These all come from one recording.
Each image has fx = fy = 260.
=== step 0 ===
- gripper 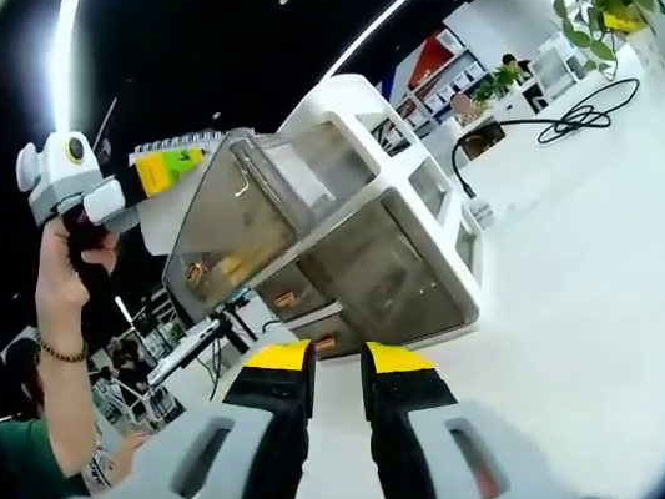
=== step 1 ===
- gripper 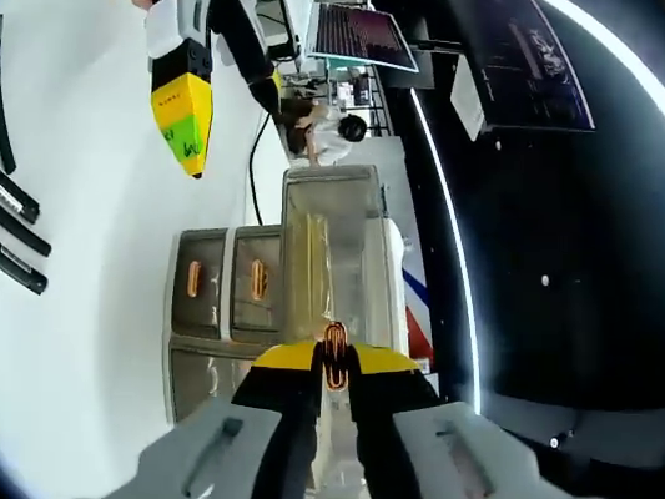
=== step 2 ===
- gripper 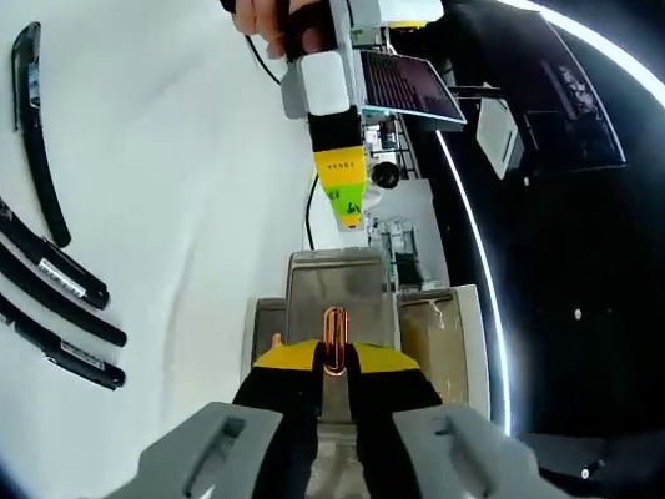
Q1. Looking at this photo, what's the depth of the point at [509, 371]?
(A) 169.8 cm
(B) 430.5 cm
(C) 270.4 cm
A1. C

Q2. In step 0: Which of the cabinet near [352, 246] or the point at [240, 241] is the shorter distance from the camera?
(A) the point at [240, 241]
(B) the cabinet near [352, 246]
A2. A

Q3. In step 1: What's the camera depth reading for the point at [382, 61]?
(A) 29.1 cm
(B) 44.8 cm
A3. B

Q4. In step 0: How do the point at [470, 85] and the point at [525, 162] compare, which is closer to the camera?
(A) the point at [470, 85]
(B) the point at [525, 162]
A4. B

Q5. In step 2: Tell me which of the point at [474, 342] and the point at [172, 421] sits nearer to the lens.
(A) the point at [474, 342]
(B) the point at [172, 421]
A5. B

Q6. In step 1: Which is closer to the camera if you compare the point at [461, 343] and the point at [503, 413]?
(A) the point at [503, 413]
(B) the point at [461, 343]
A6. A

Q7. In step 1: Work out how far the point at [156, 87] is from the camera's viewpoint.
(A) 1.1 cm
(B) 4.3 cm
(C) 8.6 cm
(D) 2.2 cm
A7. C

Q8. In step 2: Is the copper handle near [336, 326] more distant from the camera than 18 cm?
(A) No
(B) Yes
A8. A

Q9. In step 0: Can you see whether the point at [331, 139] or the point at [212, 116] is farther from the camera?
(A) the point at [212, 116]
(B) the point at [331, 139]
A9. A

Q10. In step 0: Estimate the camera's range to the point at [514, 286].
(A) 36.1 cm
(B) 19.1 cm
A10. B

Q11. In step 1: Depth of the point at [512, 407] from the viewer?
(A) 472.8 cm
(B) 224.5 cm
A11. B

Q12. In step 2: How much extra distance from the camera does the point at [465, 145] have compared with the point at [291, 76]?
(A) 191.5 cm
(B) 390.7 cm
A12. B

